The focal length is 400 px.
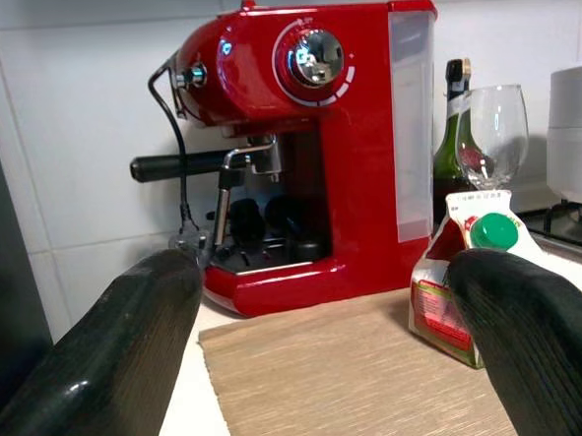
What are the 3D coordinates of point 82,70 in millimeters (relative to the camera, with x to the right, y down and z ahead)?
(-268, -190, 520)

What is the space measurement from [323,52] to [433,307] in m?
0.227

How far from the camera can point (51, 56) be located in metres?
0.511

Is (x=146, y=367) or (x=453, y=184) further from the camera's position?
(x=453, y=184)

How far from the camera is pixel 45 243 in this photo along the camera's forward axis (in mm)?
543

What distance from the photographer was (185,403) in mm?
266

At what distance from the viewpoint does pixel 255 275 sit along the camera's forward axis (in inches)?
15.22

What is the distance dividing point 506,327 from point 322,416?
0.190 m

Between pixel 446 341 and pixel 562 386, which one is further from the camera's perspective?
pixel 446 341

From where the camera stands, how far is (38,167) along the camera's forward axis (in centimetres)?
52.9

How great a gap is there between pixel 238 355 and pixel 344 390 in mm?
94

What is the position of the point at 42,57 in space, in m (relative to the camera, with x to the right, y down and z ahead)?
(-0.311, -0.201, 0.508)

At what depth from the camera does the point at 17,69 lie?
505 mm

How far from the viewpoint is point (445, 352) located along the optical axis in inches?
11.40

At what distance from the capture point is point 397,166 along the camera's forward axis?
0.388m

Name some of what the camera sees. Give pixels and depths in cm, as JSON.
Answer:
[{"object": "carton", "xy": [439, 311], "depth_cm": 29.1}, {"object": "dark bottle", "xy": [455, 86], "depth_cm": 53.8}]

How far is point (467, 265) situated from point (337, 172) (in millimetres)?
292

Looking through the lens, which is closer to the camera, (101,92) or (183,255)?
(183,255)
